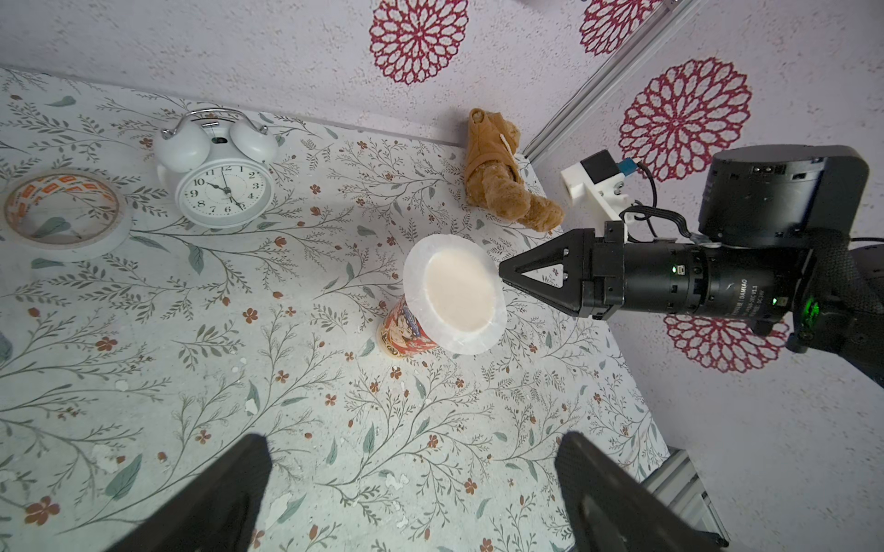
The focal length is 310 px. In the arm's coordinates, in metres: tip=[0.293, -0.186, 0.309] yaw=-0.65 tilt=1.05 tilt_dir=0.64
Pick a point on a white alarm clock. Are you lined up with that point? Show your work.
White alarm clock: at (213, 154)
Going straight down, the gripper lands at: (294, 457)
Gap right in the image ≈ -0.138 m
Gap up in the image ≈ 0.247 m
Image right, in the arm's axes = (cos(yaw), sin(yaw)) = (cos(-0.65), sin(-0.65)) = (0.796, -0.605)
Image up, in the arm's axes = (-sin(yaw), cos(yaw)) = (0.605, 0.796)
Move = gap right × image right + gap up × image up = -0.138 × (0.796, -0.605) + 0.247 × (0.605, 0.796) = (0.040, 0.280) m
Target = tip + move = (0.293, -0.186) + (0.040, 0.280) = (0.333, 0.094) m
Length of the move = √(0.040² + 0.280²) = 0.283 m
Lined up (within 0.02 m)? 0.283 ≥ 0.02, so no
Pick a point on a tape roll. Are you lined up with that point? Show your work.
Tape roll: at (66, 219)
Going straight down, the gripper lands at: (294, 457)
Gap right in the image ≈ -0.269 m
Gap up in the image ≈ 0.204 m
Image right, in the arm's axes = (cos(yaw), sin(yaw)) = (cos(-0.65), sin(-0.65)) = (0.796, -0.605)
Image up, in the arm's axes = (-sin(yaw), cos(yaw)) = (0.605, 0.796)
Move = gap right × image right + gap up × image up = -0.269 × (0.796, -0.605) + 0.204 × (0.605, 0.796) = (-0.091, 0.325) m
Target = tip + move = (0.293, -0.186) + (-0.091, 0.325) = (0.202, 0.139) m
Length of the move = √((-0.091)² + 0.325²) = 0.337 m
Lined up (within 0.02 m)? 0.337 ≥ 0.02, so no
